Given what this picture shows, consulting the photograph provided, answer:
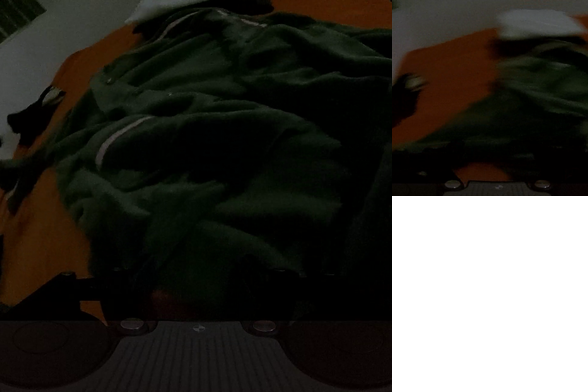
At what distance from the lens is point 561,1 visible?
0.94 m

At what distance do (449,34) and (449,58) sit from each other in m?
0.44

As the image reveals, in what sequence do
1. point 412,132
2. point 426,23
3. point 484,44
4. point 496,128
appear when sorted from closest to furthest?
point 496,128 → point 412,132 → point 484,44 → point 426,23

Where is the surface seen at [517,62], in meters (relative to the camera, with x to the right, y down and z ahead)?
(0.092, -0.120, 0.494)

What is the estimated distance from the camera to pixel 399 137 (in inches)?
17.19

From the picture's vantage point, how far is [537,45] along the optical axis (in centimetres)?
52.3

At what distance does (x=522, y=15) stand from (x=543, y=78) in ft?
1.15

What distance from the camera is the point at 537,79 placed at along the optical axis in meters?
0.41

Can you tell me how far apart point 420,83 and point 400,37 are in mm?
579

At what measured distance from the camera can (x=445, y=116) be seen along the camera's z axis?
448 mm

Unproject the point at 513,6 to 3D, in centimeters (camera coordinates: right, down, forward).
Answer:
(16.4, -67.7, 95.9)

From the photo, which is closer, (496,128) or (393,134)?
(496,128)

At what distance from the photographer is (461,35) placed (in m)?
1.06

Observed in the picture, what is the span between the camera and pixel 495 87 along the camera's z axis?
1.576ft

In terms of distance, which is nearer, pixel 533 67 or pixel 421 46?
pixel 533 67

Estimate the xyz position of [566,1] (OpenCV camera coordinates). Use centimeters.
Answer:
(60.9, -79.6, 93.4)

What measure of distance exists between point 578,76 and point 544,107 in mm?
193

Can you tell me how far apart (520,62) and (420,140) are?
1.272 feet

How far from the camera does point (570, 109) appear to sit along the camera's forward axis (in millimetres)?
313

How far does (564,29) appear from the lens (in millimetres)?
482

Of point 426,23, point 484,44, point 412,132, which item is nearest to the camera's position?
point 412,132

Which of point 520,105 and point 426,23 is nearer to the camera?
point 520,105

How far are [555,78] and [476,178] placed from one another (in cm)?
33.5
